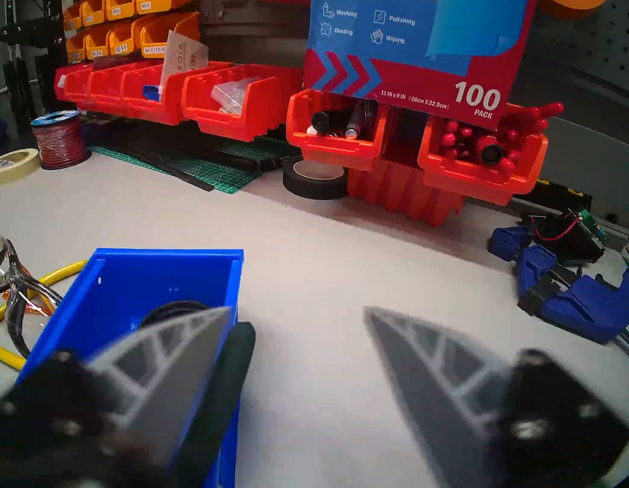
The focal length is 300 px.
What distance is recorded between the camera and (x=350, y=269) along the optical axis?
306 millimetres

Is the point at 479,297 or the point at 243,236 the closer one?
the point at 479,297

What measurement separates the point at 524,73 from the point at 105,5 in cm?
72.2

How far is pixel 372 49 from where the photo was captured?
0.752 feet

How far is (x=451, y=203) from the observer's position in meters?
0.350

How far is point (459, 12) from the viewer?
188 millimetres

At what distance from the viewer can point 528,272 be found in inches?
11.45

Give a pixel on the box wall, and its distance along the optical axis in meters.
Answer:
(152, 280), 0.201 meters

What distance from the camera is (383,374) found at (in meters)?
0.216

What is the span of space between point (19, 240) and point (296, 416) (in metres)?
0.380

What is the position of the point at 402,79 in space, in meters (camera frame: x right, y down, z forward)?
(0.076, -0.139, 0.235)

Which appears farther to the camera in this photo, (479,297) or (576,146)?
(576,146)

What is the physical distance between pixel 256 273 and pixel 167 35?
0.496m

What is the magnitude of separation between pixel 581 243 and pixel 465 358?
376 millimetres

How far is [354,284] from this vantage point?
29.0 cm

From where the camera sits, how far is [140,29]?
440 mm

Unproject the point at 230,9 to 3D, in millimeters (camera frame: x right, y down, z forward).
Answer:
(-139, -394, 429)

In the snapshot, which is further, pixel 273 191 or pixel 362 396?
pixel 273 191
